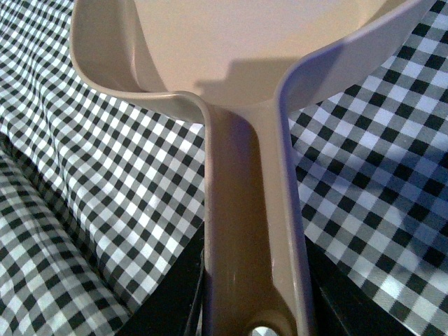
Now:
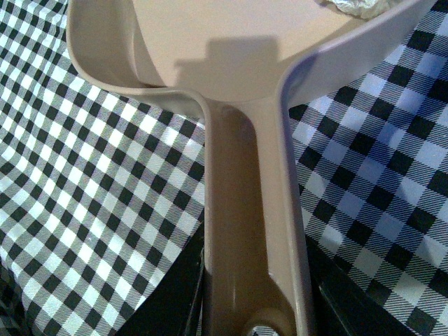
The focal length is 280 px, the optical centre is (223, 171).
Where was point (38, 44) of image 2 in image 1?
hidden
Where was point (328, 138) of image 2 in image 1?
[325, 141]
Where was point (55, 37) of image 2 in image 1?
hidden
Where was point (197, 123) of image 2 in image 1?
hidden
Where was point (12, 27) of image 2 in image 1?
hidden
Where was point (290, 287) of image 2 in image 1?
on the gripper
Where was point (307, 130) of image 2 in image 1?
[310, 135]
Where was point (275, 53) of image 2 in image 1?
hidden
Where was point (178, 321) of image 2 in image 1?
on the gripper
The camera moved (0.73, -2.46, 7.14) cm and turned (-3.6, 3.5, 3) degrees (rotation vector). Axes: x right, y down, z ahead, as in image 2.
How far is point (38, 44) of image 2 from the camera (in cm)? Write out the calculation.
Same point in image 1: hidden, so can't triangulate
Depth ≈ 25.6 cm
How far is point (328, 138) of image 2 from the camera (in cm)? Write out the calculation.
Same point in image 1: (325, 141)
Lens distortion: small
Corrected for the turn = (325, 141) rotated by (3.6, -3.5, -3) degrees = (305, 119)
Shift in x = 305 - 328 = -23 px
Pixels from centre = 305 - 223 = 82 px
Depth = (focal length × move right - pixels from centre × move ahead) / shift = (280 × 0.73 - 82 × 7.14) / (-23) = (204.4 - 585.48) / (-23) = -381.08 / (-23) = 16.6 cm
